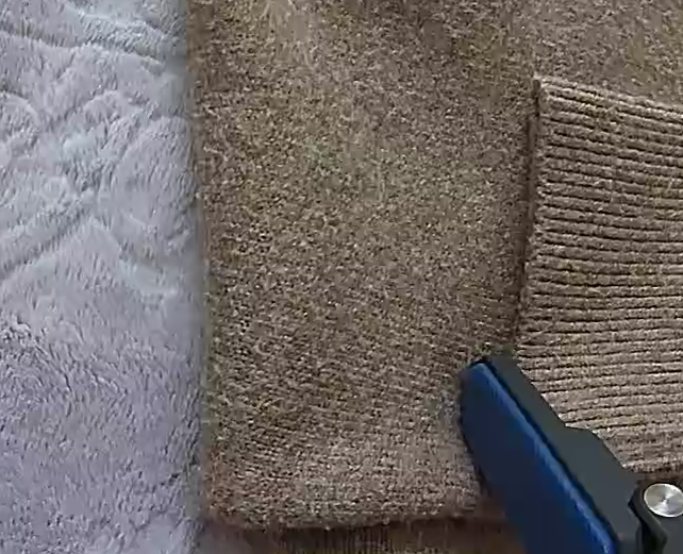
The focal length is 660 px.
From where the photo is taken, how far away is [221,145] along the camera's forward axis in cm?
11.4

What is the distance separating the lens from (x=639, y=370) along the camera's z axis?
4.81 inches

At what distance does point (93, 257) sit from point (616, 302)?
10.1 cm

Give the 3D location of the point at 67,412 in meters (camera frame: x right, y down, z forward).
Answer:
(-0.047, 0.025, 0.107)

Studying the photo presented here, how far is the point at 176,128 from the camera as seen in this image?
0.391ft

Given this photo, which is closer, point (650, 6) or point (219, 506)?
point (219, 506)

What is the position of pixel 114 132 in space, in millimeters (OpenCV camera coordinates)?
(-43, -27, 116)

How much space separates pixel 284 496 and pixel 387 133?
6.7 cm

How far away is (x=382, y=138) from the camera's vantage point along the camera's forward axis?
0.121 metres

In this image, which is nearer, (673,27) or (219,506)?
(219,506)

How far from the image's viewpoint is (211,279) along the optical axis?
11.1cm

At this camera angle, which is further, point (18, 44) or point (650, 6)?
point (650, 6)

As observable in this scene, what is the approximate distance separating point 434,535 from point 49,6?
0.129 m

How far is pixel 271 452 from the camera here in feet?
0.350

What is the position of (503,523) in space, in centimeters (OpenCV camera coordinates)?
(3.2, 4.6, 11.6)

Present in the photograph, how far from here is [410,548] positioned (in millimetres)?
112

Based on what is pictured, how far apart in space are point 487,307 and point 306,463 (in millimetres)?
42

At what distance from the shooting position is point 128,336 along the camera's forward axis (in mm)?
111

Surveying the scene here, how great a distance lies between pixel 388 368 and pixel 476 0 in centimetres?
7.9

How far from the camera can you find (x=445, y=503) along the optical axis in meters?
0.111

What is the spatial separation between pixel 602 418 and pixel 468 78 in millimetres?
72
